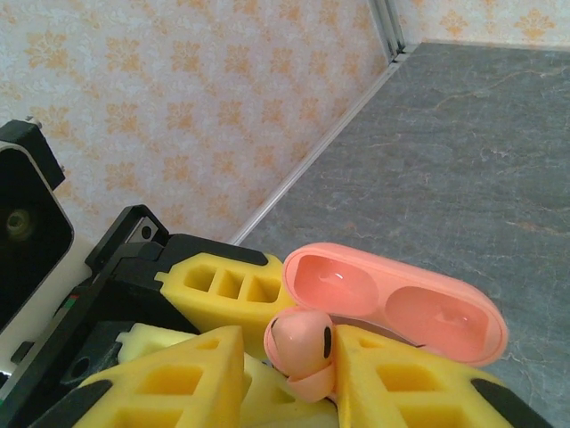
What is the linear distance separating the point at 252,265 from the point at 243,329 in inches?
0.85

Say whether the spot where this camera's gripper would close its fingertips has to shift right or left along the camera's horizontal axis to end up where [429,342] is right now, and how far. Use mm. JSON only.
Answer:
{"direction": "right", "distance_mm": 38}

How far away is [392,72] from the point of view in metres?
0.741

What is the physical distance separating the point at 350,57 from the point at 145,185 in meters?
0.510

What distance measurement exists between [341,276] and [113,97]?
0.544m

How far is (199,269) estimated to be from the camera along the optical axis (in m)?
0.121

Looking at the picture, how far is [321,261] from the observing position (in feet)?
0.338

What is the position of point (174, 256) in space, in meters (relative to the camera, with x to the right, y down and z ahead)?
(-0.041, 0.016, 0.126)

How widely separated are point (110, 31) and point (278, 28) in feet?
0.947

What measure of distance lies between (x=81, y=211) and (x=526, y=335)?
0.640 metres

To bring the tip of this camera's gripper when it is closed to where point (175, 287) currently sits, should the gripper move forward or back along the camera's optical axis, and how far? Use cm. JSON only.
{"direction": "forward", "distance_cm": 2.1}

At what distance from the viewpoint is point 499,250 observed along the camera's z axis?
1.429 feet

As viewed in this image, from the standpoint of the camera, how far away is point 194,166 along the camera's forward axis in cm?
65.0

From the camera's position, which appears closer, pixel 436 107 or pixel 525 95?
pixel 525 95

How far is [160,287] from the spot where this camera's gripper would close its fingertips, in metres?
0.049

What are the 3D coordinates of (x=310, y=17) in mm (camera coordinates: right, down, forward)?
(42, -373, 668)

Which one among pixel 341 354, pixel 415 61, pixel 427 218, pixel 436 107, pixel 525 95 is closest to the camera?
pixel 341 354

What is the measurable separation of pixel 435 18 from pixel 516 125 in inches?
12.10

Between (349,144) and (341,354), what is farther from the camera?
(349,144)

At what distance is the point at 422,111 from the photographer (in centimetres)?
63.0

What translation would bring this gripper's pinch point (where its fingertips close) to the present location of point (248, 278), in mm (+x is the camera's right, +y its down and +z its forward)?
(-14, -13, 23)

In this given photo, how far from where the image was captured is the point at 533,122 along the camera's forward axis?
509 mm

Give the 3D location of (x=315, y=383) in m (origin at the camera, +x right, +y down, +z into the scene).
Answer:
(0.007, 0.044, 0.087)

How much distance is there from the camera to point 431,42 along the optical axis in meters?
0.728

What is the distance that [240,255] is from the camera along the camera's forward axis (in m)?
0.125

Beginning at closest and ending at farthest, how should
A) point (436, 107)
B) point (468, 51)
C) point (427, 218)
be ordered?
point (427, 218) → point (436, 107) → point (468, 51)

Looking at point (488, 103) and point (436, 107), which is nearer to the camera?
point (488, 103)
